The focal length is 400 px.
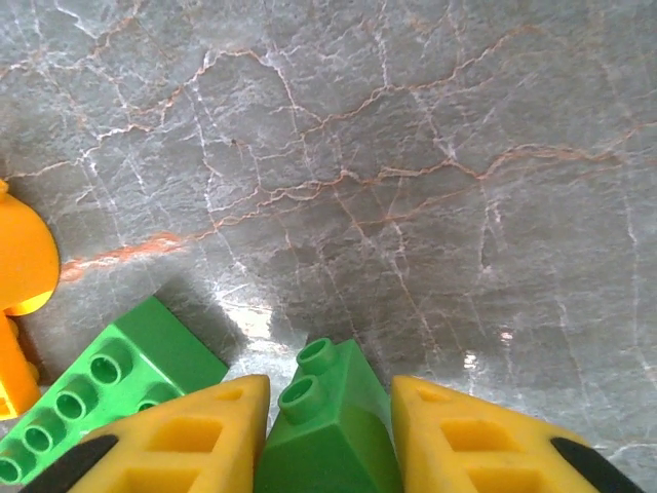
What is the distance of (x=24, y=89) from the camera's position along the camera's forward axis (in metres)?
0.11

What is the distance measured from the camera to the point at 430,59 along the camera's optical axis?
0.302 ft

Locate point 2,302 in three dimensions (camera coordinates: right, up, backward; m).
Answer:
(-0.086, -0.015, -0.103)

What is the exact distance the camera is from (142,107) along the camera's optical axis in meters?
0.10

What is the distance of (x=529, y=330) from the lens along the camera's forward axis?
0.339 feet

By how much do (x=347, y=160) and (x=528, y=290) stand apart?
56mm

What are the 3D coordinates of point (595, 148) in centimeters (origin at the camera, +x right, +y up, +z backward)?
(6.1, 2.2, -9.1)

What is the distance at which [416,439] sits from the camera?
2.68 inches

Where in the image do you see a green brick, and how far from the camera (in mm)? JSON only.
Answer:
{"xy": [327, 431], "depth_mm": 74}

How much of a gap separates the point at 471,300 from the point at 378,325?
0.083 ft

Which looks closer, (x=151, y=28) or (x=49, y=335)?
(x=151, y=28)

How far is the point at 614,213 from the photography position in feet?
0.31

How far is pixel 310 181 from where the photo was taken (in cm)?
10.2

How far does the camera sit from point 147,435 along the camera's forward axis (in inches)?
2.52

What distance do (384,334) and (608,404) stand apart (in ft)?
0.20

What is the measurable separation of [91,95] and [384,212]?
0.08m
